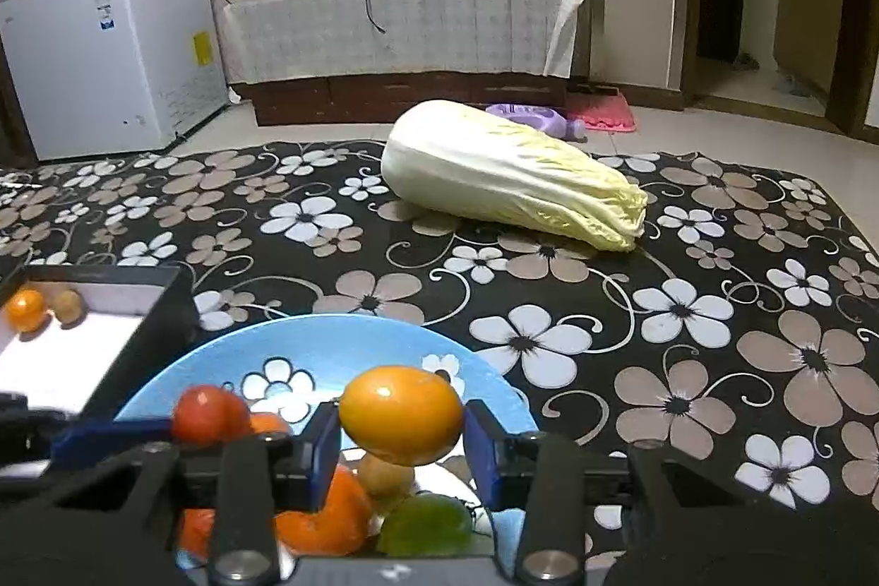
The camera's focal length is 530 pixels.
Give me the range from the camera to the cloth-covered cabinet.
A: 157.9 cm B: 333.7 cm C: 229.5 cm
A
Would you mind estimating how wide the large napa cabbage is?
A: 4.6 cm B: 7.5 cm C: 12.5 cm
B
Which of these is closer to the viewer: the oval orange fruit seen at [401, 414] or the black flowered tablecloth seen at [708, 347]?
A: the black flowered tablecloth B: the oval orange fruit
B
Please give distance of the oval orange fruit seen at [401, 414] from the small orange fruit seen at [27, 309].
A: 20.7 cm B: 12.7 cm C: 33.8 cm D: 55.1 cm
C
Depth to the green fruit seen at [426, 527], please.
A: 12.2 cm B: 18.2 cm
B
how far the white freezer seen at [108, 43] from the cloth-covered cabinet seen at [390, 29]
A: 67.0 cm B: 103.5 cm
B
